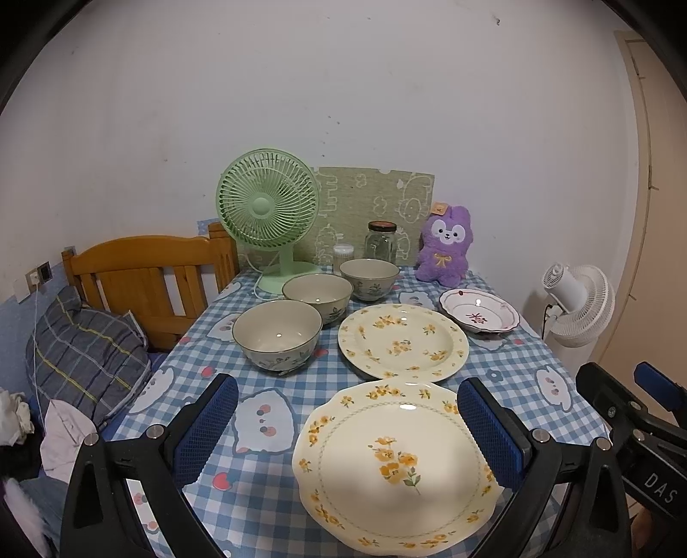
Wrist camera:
Input: Quick one: pixel (256, 492) nearer the lens than pixel (490, 277)?
Output: Yes.
Input: Is it pixel (159, 202) or pixel (499, 102) that's closer to the camera?
Output: Pixel (499, 102).
Input: How far does pixel (134, 304) lie from the point of view of this shot? Measure in m.
Output: 0.775 meters.
Input: Find the distance between pixel (337, 76) and the camera. Measure in m.
Output: 0.508 meters.
Input: So how far away from us is pixel (521, 292) in this picture? Measure in m.
Output: 0.802 meters.
